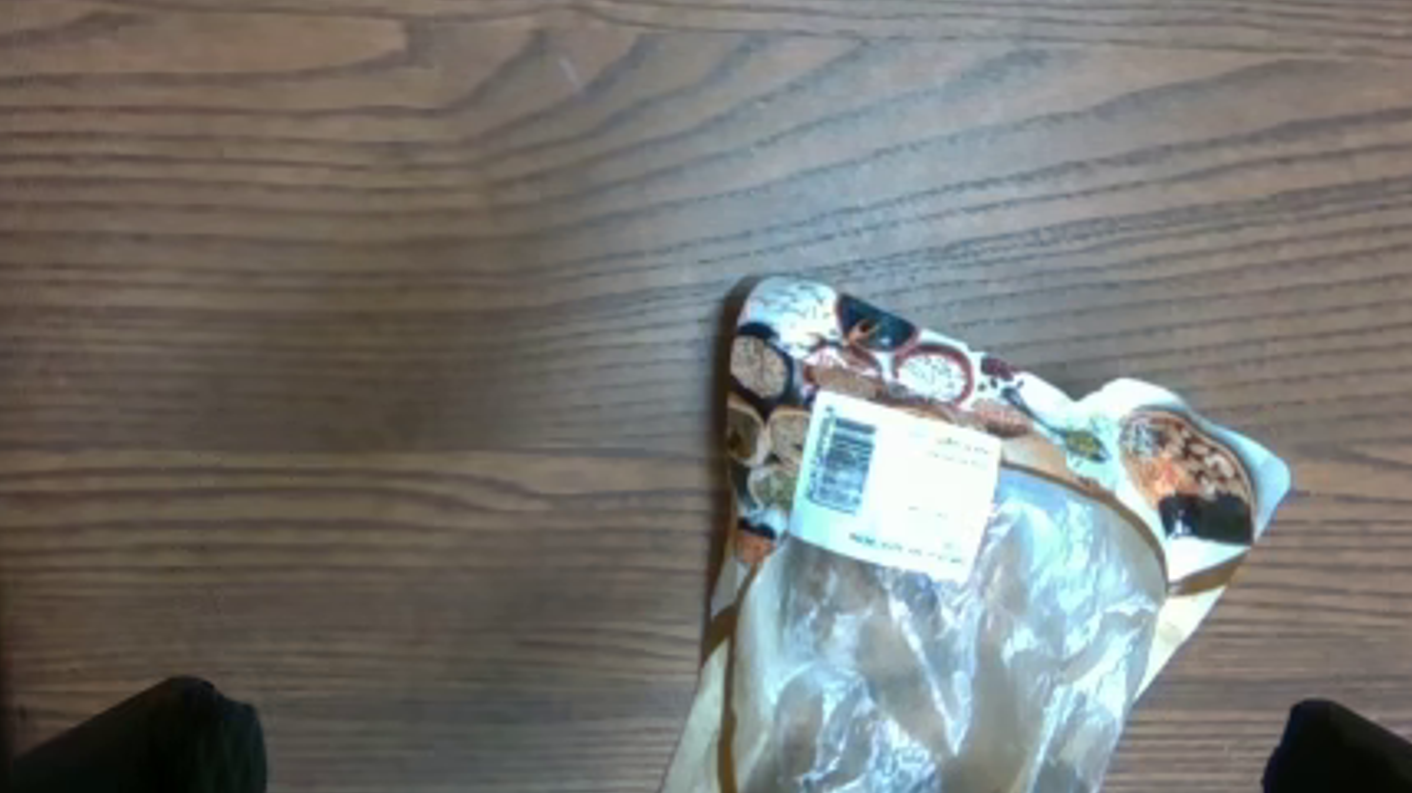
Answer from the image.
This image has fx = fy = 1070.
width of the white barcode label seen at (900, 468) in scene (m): 0.048
